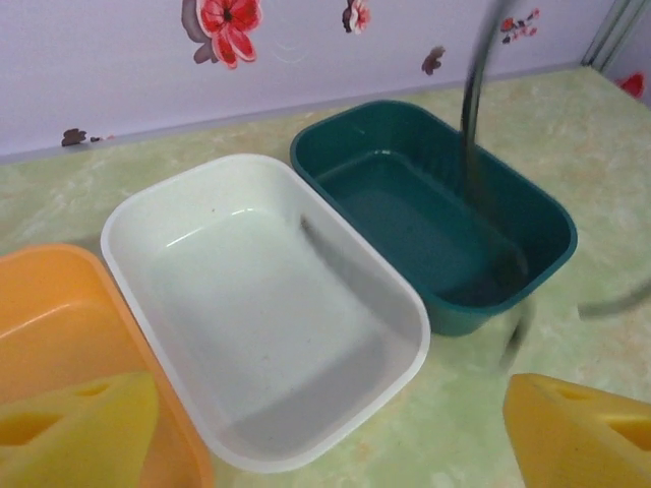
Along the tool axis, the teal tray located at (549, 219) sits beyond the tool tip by 24.6 centimeters.
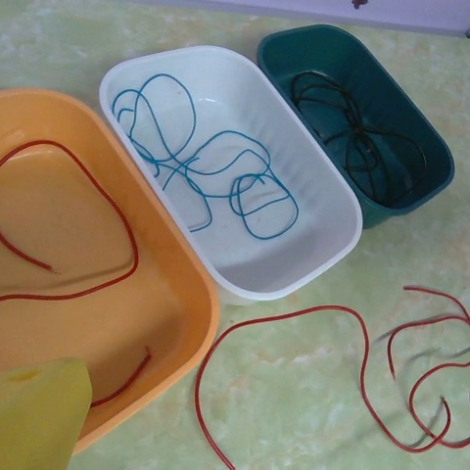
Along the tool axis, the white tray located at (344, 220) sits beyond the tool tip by 25.6 centimeters.
